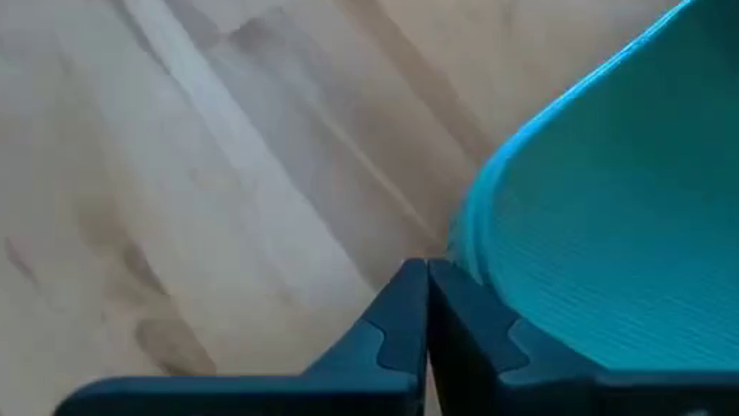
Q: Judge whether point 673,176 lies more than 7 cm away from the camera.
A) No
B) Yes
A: B
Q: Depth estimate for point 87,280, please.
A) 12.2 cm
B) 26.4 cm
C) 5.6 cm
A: A
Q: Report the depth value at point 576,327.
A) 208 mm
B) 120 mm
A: B
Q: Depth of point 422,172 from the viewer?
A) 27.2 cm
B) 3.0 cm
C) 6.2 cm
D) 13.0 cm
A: D
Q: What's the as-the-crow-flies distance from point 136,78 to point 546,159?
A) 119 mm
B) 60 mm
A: A
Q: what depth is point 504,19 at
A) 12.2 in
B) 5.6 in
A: B
